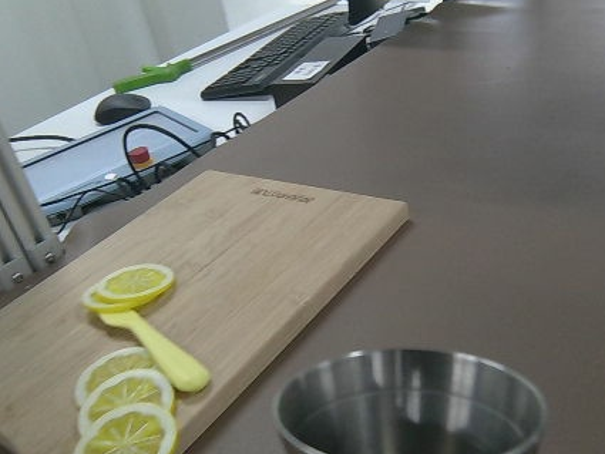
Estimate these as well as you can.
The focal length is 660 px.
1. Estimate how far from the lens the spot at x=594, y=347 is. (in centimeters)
Roughly 39.1cm
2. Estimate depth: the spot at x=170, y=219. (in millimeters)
Roughly 618mm
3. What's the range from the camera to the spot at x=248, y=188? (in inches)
Roughly 25.2in
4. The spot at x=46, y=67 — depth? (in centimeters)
Roughly 275.9cm
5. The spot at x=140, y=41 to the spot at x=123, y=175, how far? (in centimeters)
Roughly 193.6cm
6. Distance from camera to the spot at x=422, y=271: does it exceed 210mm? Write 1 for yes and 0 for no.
1
